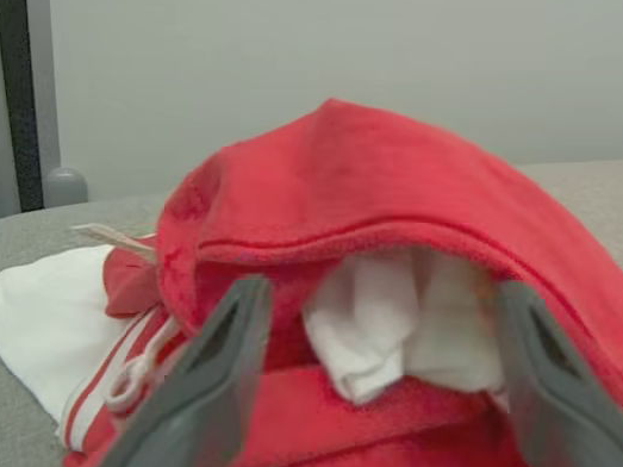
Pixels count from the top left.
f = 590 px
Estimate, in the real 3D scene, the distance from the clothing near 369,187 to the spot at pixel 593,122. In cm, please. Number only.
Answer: 103.3
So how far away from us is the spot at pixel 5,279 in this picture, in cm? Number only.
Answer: 29.3
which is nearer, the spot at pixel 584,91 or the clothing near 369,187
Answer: clothing near 369,187
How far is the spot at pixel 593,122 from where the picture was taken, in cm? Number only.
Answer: 100.9
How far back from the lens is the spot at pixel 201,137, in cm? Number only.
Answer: 68.9
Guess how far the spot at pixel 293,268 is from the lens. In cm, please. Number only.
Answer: 12.1
